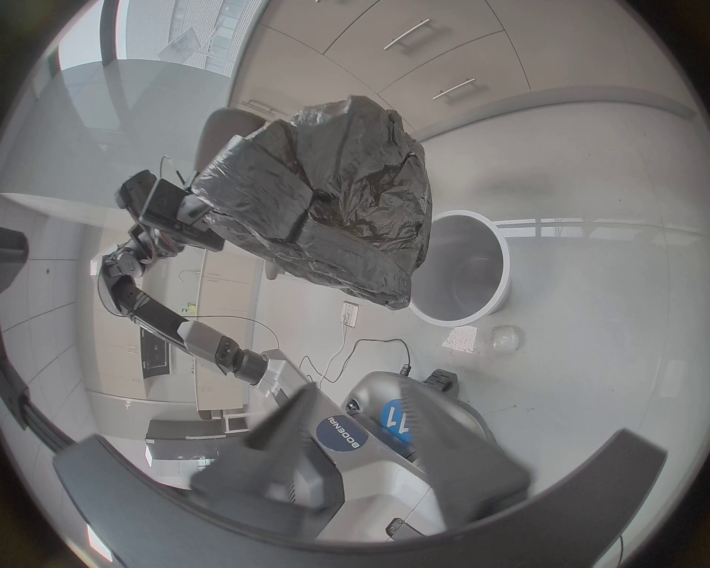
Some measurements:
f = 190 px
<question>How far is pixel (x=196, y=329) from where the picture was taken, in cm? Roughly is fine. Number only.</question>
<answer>38</answer>
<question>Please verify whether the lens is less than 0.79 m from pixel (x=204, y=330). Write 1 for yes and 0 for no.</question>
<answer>1</answer>
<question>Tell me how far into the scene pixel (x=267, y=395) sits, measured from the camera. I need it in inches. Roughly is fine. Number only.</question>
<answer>17</answer>
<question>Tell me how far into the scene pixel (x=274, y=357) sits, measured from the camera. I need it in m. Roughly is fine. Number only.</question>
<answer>0.49</answer>
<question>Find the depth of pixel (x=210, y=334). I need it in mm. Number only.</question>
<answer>399</answer>
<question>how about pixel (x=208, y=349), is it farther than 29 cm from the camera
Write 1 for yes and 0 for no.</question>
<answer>1</answer>
